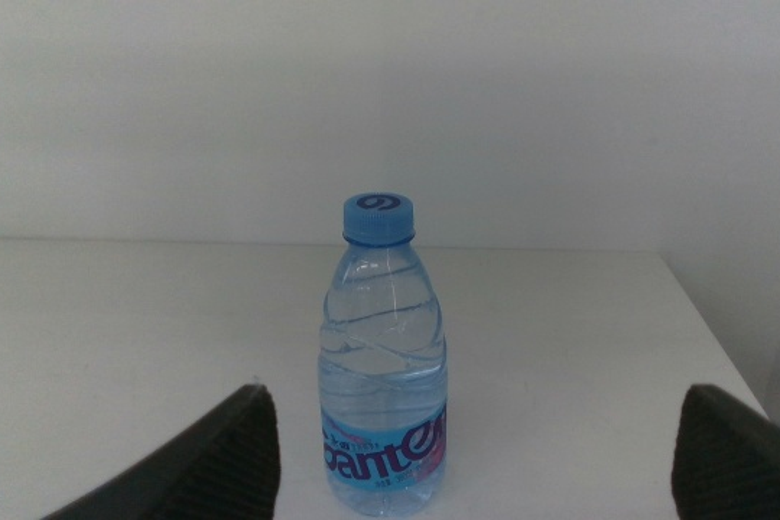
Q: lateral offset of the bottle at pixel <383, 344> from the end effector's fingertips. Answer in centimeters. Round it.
4 left
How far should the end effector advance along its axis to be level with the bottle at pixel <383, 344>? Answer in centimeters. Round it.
18
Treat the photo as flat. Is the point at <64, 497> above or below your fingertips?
below
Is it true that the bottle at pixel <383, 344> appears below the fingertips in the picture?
no
